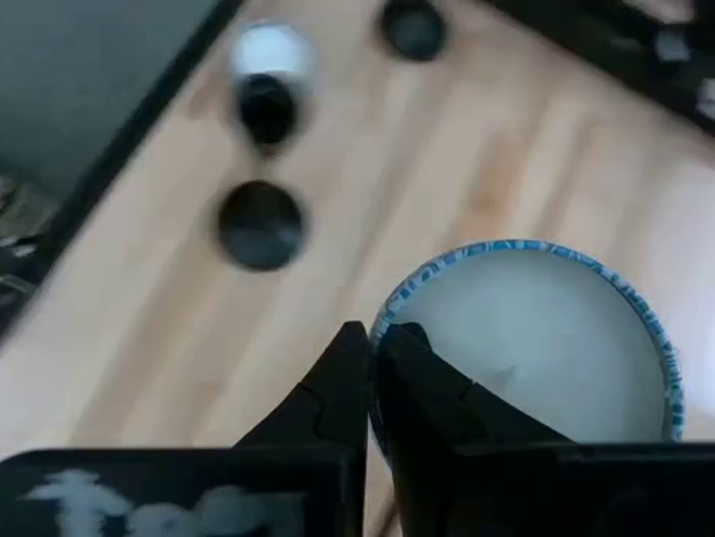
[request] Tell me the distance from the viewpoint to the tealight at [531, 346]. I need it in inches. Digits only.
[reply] 4.6
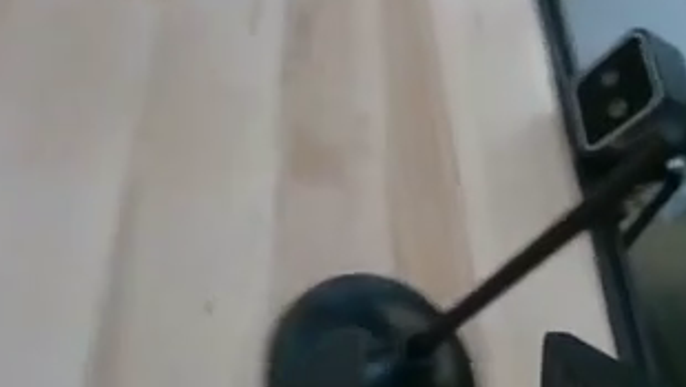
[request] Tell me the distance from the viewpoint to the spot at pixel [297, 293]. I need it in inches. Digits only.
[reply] 8.7
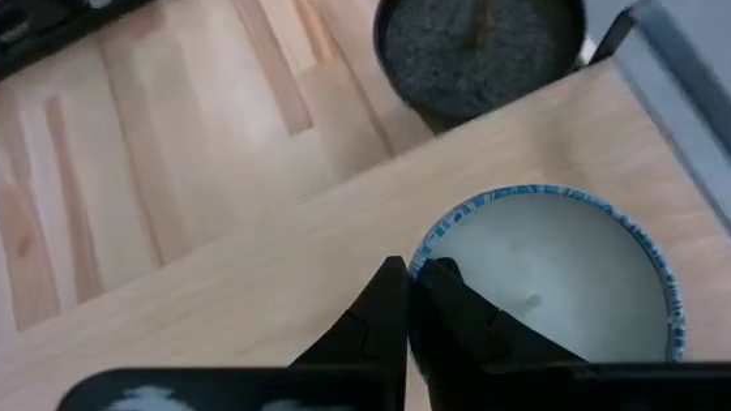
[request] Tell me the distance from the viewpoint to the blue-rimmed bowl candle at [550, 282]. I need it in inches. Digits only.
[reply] 4.4
